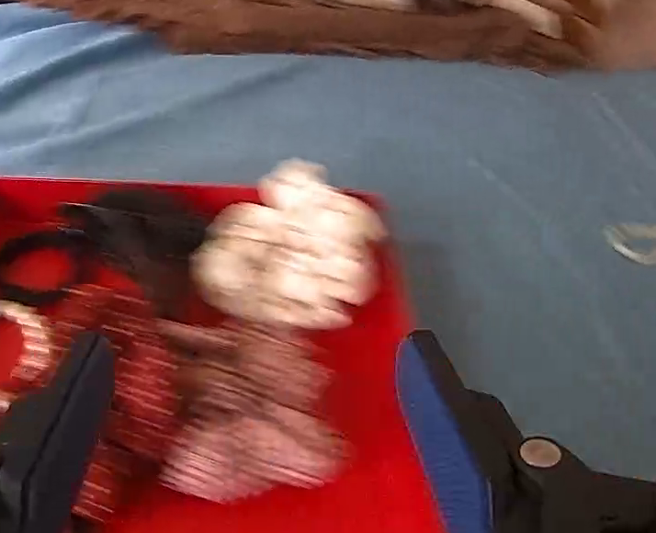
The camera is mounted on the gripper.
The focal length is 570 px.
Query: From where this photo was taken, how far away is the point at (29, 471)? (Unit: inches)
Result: 2.8in
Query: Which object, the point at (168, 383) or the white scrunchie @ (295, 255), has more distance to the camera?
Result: The white scrunchie @ (295, 255)
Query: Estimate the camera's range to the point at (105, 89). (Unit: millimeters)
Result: 431mm
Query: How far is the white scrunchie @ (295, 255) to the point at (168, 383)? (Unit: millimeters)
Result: 92mm
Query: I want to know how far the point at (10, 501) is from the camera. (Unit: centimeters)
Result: 6.6cm
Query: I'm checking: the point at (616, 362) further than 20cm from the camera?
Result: Yes
